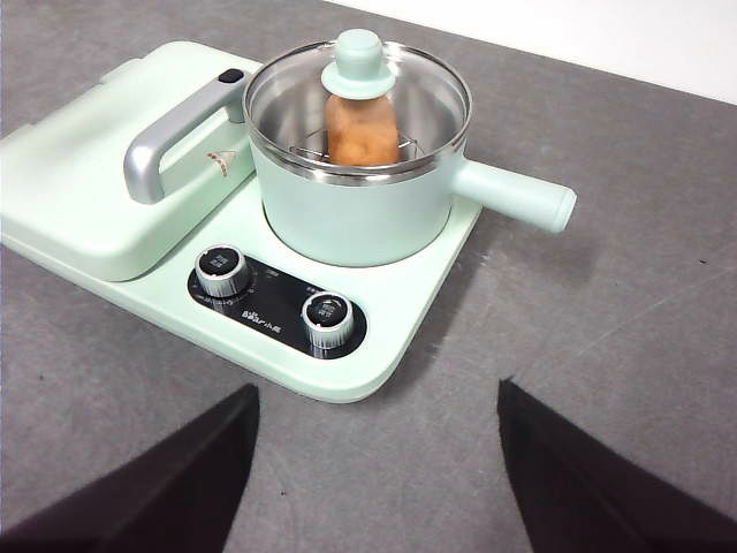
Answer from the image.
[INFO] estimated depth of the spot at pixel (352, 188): 32.6 cm
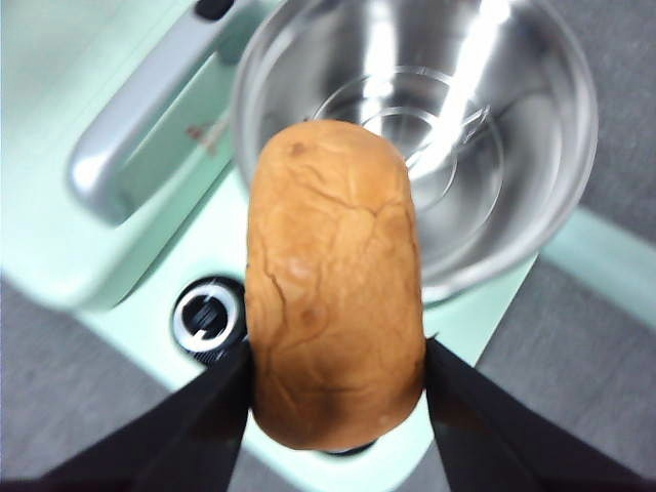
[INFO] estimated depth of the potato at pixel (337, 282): 10.5 cm
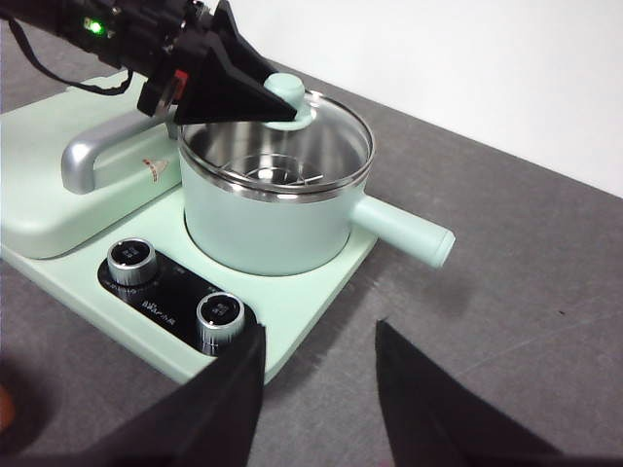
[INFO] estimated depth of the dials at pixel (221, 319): 30.2 cm
